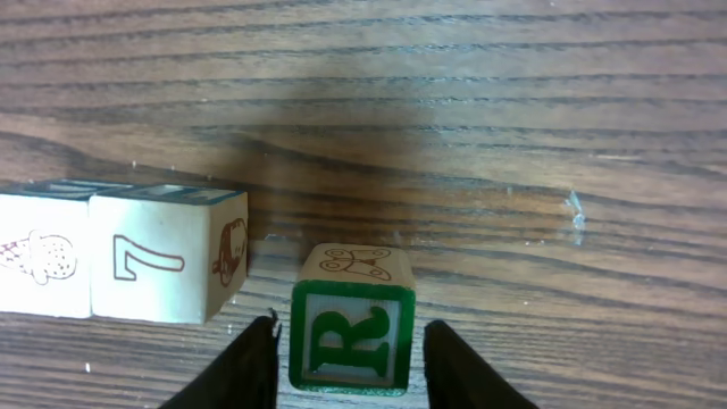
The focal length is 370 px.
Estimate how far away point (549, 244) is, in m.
0.115
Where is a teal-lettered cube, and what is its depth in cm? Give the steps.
Pixel: (354, 295)
Opposite edges: (291, 315), (412, 322)
Apparent size = √((412 - 291)² + (322 - 315)²) = 121 px
True size ≈ 2.7 cm
Depth = focal length × true size / apparent size = 370 × 2.7 / 121 = 8.3 cm
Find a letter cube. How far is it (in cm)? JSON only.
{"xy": [170, 228], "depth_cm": 8.7}
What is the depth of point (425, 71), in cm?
10.7
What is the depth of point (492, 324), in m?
0.120
